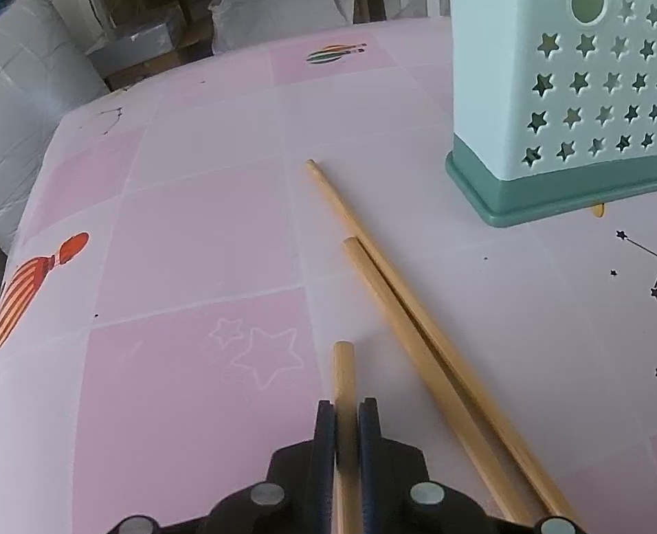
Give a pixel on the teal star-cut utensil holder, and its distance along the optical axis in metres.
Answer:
(585, 80), 0.129 metres

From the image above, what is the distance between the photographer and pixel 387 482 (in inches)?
3.09

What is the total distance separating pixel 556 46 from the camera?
0.118 metres

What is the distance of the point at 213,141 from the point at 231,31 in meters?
1.152

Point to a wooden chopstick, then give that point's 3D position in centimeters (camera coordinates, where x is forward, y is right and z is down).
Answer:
(342, 367), at (13.6, 0.5, 3.3)

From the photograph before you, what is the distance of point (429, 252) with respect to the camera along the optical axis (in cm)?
16.9

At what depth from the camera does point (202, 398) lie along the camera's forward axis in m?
0.138

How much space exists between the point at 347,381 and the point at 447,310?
4.6cm

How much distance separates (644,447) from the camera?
100mm

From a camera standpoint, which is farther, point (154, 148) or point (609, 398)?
point (154, 148)

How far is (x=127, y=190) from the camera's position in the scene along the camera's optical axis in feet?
0.781

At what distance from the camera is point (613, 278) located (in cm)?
14.7

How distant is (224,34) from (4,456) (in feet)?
4.336

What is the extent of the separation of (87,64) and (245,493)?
1039 mm

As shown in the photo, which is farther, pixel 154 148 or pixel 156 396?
pixel 154 148

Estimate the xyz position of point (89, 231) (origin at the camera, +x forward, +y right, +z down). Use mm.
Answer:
(218, -139, -24)

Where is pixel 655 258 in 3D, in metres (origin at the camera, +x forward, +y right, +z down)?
(0.150, 0.148, -0.008)

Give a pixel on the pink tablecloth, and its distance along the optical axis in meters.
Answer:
(181, 258), 0.187 meters

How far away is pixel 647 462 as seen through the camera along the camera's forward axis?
96mm
